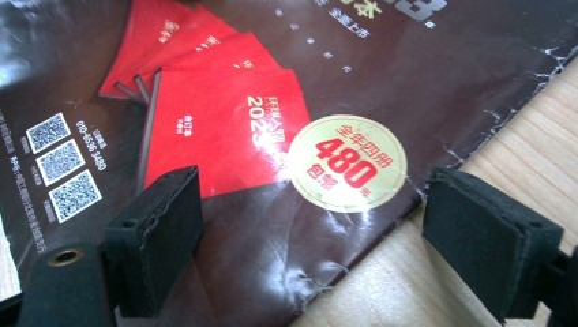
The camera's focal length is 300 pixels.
Question: will need to grip the round cream sticker, how wide is it
Answer: Approximately 1.7 inches

